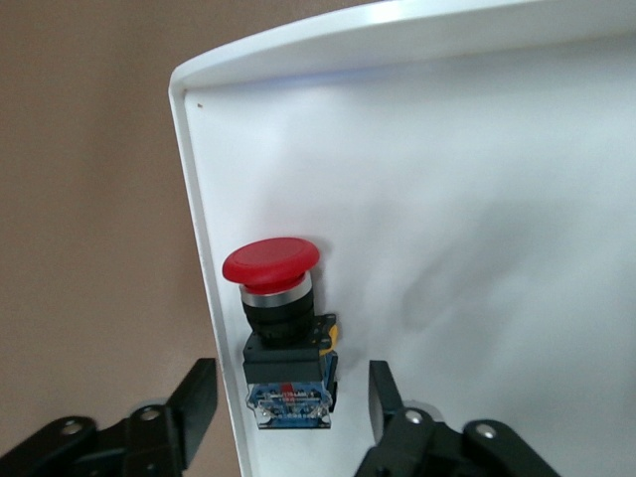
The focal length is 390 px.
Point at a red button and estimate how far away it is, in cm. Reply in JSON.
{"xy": [270, 265], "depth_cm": 15.3}
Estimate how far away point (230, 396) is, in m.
0.200
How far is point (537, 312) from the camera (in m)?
0.167
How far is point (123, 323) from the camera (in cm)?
35.7
